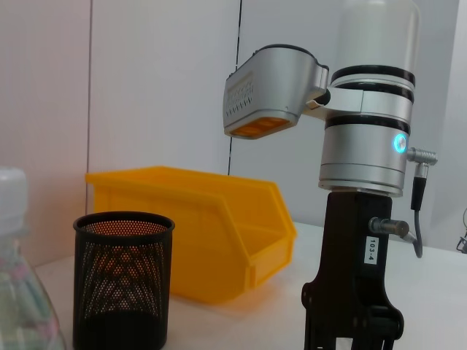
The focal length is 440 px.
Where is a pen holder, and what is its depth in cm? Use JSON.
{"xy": [122, 280], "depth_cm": 34.5}
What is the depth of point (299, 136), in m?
0.876
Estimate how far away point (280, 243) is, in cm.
50.6
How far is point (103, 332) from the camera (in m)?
0.351
